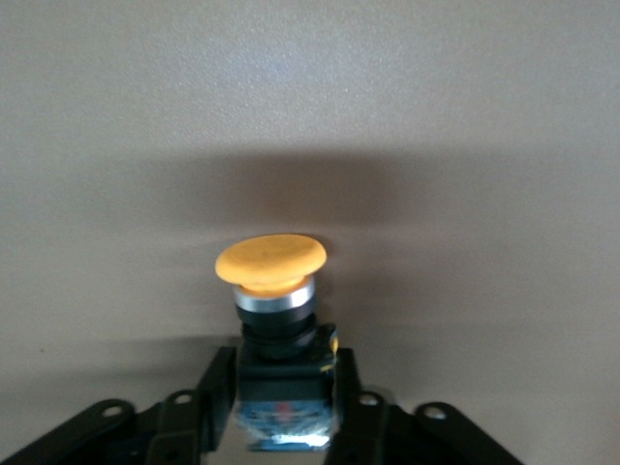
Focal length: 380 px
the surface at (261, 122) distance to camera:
13.6 cm
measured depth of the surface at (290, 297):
12.4 cm
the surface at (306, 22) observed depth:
12.8 cm
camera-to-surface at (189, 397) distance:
11.8 cm
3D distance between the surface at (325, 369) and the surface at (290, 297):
3.0 cm
